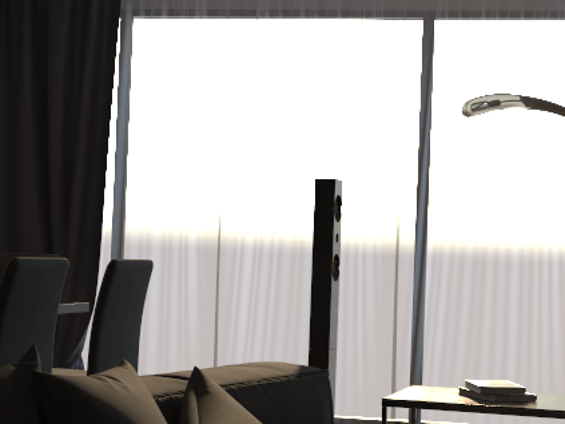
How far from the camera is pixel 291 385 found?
11.2 feet

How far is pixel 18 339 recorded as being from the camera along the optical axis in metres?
4.01

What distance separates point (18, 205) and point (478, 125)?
283 centimetres

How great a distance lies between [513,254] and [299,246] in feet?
4.19

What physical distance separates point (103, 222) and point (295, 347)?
4.75 ft

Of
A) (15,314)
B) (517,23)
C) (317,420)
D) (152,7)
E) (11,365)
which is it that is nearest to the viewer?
(11,365)

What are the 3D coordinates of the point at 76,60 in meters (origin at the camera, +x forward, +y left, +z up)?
(7.33, 1.25, 0.92)

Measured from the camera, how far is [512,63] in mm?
6799

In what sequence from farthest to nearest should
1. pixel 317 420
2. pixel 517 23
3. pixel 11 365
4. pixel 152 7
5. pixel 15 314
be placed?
pixel 152 7
pixel 517 23
pixel 15 314
pixel 317 420
pixel 11 365

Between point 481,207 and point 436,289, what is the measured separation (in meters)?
0.55

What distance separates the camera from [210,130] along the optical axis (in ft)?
23.8

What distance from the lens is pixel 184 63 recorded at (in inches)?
289

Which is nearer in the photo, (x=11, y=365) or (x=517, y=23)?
(x=11, y=365)

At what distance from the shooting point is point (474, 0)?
688 cm

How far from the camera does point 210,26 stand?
7286 mm

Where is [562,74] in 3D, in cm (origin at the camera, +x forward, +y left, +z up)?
(675, -163, 80)

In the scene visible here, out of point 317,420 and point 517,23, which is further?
point 517,23

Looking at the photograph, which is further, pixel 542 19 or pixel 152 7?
pixel 152 7

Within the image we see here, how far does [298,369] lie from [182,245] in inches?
150

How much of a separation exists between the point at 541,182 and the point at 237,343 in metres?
2.06

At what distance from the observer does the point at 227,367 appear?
3.40 metres

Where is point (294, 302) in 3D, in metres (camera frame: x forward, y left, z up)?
(7.08, -0.08, -0.55)

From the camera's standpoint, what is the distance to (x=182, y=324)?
7239mm
